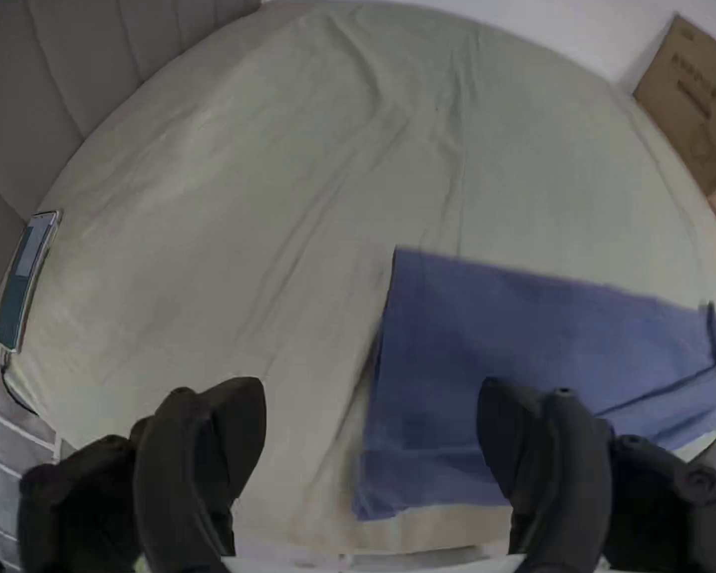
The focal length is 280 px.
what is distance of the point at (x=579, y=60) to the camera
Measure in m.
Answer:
That's 0.56 meters.
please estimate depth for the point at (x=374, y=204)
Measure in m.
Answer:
Estimated at 0.24 meters.
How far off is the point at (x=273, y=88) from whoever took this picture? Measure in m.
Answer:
I'd estimate 0.31 meters.
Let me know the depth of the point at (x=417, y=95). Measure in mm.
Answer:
312 millimeters, roughly.
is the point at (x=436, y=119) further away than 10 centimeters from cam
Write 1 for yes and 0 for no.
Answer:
1
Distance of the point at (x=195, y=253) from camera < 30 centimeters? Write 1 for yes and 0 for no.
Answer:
1
